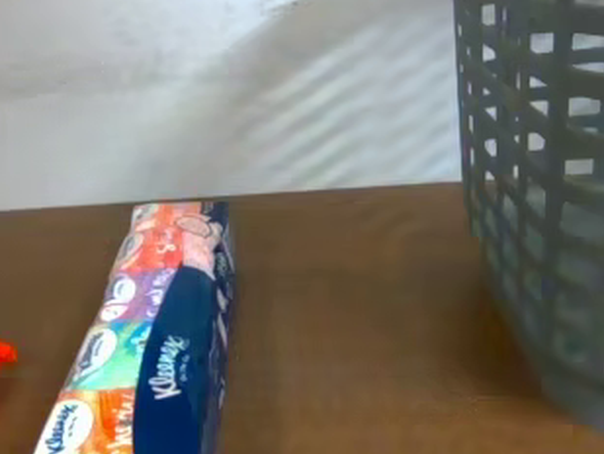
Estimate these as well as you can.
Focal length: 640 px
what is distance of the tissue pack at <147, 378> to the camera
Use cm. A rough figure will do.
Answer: 29
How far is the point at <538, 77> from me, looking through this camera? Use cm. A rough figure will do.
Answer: 29
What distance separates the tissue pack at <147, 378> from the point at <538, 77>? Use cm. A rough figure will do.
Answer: 22
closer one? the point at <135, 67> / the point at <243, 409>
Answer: point at <243, 409>
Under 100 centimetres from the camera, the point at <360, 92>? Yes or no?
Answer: Yes
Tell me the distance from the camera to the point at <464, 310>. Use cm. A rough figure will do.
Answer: 43
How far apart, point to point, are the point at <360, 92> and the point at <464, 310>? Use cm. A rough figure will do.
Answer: 24
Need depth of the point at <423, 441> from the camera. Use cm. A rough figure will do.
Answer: 33
